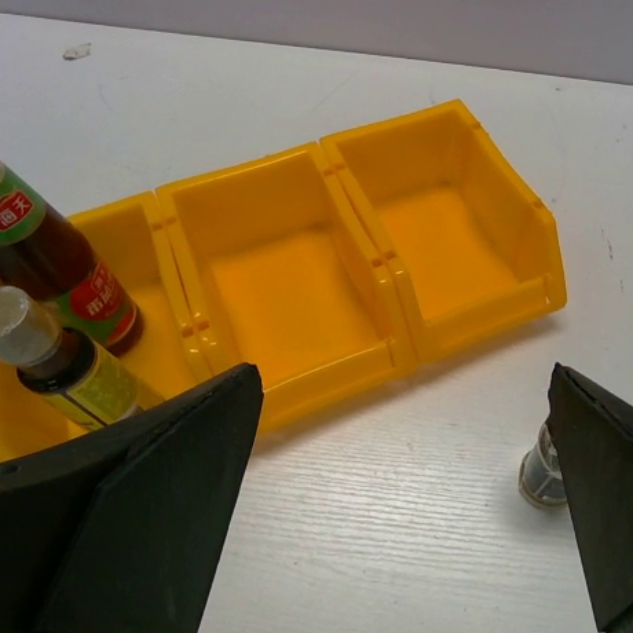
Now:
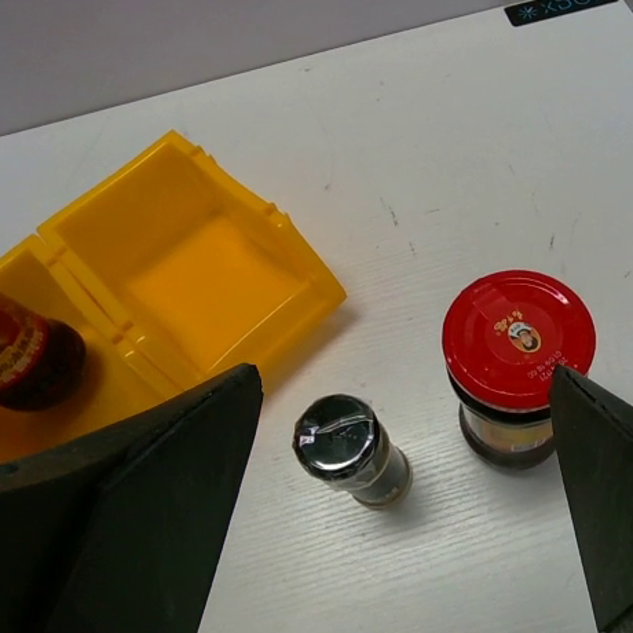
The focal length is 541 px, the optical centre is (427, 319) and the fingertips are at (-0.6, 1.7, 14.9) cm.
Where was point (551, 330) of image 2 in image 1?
out of view
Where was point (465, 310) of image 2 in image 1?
out of view
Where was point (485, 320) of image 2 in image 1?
out of view
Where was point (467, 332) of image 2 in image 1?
out of view
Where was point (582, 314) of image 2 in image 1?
out of view
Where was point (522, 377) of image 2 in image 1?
out of view
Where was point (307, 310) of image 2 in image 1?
[526, 305]
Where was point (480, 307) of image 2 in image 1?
out of view
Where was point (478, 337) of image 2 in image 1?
out of view
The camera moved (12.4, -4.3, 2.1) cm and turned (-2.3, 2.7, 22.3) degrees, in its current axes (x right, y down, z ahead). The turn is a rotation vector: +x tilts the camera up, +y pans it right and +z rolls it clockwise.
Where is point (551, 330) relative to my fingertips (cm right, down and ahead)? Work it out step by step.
Match in image 1: out of view, so can't triangulate
Depth ≈ 22.9 cm
Right of the camera = (x - centre x) * depth / focal length = (551 - 427) * 22.9 / 541 = 5.2 cm
Down from the camera = (y - centre y) * depth / focal length = (330 - 319) * 22.9 / 541 = 0.5 cm
From the fingertips = (right, down, depth) - fingertips = (5.2, 0.5, 22.9) - (-0.6, 1.7, 14.9) = (5.8, -1.2, 8.0) cm
Between the fingers? no
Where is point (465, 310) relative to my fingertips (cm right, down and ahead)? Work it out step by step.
Match in image 1: out of view, so can't triangulate
Depth ≈ 23.9 cm
Right of the camera = (x - centre x) * depth / focal length = (465 - 427) * 23.9 / 541 = 1.7 cm
Down from the camera = (y - centre y) * depth / focal length = (310 - 319) * 23.9 / 541 = -0.4 cm
From the fingertips = (right, down, depth) - fingertips = (1.7, -0.4, 23.9) - (-0.6, 1.7, 14.9) = (2.3, -2.1, 9.0) cm
Between the fingers? no
